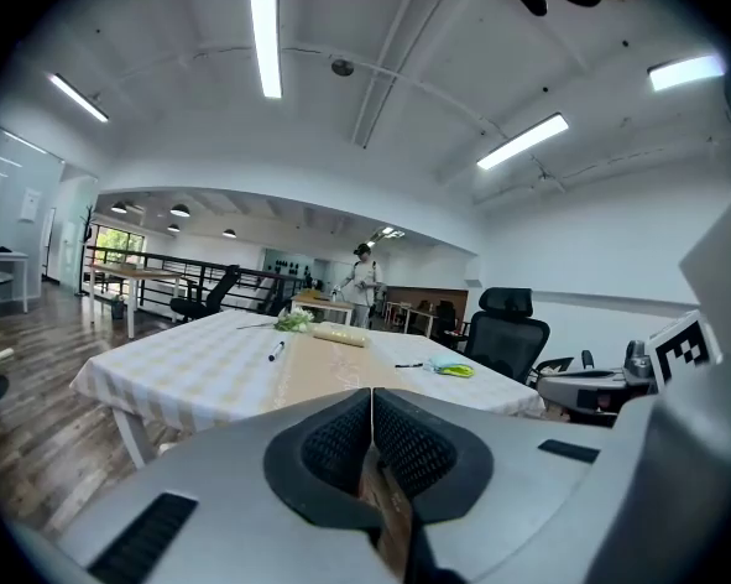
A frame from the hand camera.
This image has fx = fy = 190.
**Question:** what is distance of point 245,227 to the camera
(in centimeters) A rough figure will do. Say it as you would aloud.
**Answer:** four hundred fifty-three centimetres

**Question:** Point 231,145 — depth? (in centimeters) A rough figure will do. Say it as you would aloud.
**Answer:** two hundred twenty-three centimetres

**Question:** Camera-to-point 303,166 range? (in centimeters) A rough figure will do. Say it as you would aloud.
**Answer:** two hundred sixty-two centimetres

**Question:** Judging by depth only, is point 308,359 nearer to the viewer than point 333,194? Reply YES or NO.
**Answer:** YES

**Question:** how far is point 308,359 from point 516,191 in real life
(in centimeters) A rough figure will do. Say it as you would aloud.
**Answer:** three hundred ninety-seven centimetres

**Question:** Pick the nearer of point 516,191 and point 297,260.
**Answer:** point 516,191

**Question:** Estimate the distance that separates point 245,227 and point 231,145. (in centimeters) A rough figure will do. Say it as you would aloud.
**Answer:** two hundred sixty-two centimetres

